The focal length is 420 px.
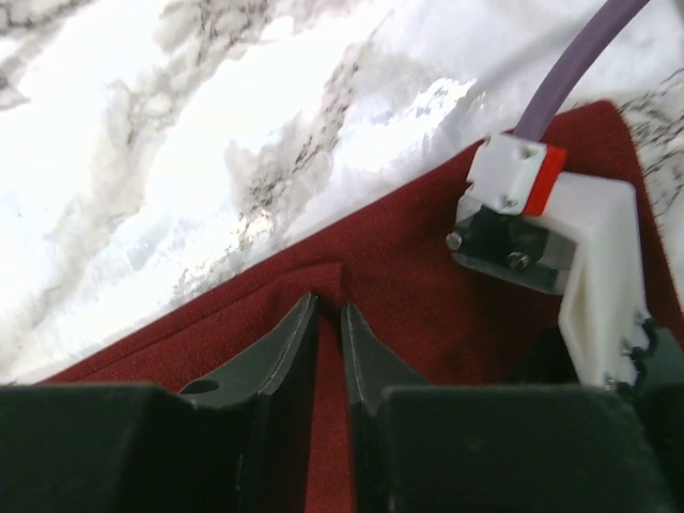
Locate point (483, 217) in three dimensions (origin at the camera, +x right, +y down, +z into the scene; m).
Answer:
(0.040, -0.013, 0.121)

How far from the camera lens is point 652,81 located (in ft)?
0.544

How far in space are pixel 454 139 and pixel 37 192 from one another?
0.549ft

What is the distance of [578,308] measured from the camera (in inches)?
4.38

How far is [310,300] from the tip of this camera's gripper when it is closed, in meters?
0.008

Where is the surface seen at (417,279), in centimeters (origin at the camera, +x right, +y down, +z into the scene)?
(2.9, 0.7, 17.1)

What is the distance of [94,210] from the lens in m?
0.166

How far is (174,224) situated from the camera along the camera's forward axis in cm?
16.8

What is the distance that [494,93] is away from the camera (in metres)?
0.165

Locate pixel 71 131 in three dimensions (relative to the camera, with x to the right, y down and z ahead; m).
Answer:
(-0.107, -0.050, 0.161)

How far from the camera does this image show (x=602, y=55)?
6.44 inches

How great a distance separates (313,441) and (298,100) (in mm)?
141

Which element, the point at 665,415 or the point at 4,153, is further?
the point at 4,153

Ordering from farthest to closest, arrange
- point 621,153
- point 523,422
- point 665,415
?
point 621,153
point 665,415
point 523,422

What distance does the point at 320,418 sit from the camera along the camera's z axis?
17.7 cm

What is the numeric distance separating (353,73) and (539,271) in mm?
101

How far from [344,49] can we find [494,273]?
0.101m

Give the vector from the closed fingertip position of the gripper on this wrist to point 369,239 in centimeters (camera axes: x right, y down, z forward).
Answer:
(1.6, -2.7, 1.6)

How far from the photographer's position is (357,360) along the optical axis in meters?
0.091

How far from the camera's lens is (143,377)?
170 mm

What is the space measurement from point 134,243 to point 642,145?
0.212 m

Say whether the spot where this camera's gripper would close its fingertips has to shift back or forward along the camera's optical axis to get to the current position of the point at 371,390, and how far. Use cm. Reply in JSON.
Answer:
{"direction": "back", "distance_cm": 7.5}

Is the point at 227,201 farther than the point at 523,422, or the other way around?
the point at 227,201

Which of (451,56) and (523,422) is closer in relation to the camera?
(523,422)

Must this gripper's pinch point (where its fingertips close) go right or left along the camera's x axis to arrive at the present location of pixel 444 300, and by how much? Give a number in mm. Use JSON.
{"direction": "right", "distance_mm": 47}

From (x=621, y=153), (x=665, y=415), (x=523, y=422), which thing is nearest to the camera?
(x=523, y=422)

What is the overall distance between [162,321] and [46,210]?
0.209 ft
